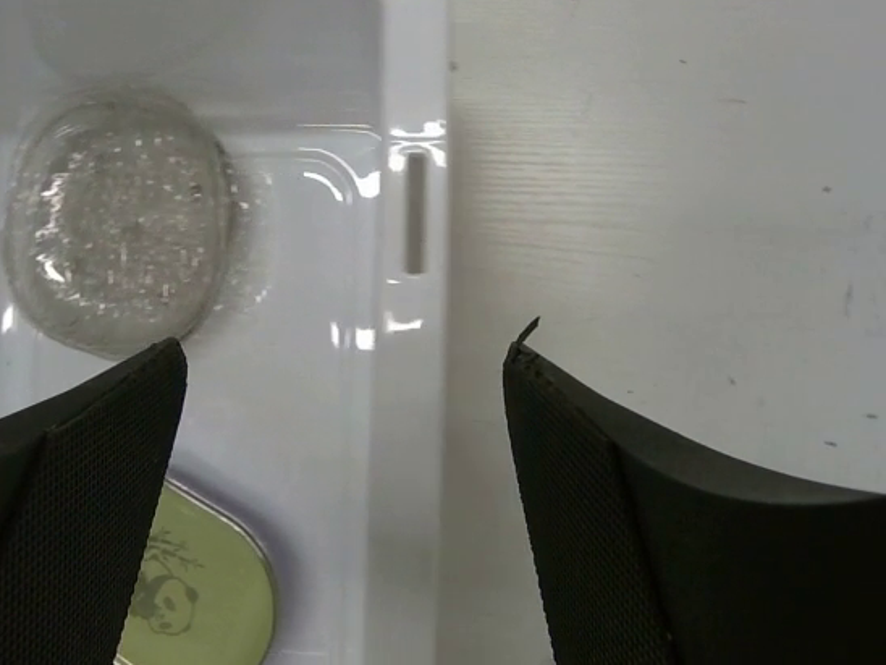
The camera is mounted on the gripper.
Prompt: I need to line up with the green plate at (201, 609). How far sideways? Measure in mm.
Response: 86 left

